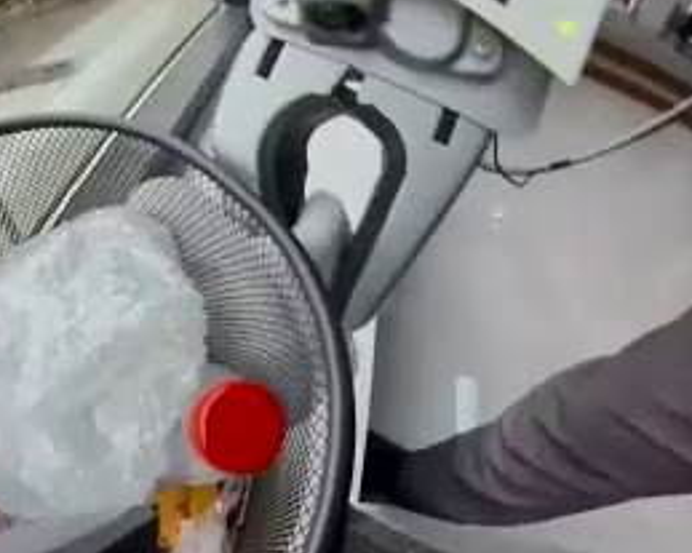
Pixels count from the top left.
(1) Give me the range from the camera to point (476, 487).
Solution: The distance from the camera to point (476, 487) is 47.2 centimeters.
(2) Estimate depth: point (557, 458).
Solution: The camera's distance to point (557, 458) comes out to 37.8 centimeters.
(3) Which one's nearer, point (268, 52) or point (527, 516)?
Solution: Of point (268, 52) and point (527, 516), the camera is closer to point (268, 52).
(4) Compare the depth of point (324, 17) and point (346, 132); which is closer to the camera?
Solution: Point (324, 17) and point (346, 132) differ in depth, and the closer of them is point (324, 17).
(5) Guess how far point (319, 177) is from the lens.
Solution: Point (319, 177) appears at a camera distance of 55.7 centimeters.
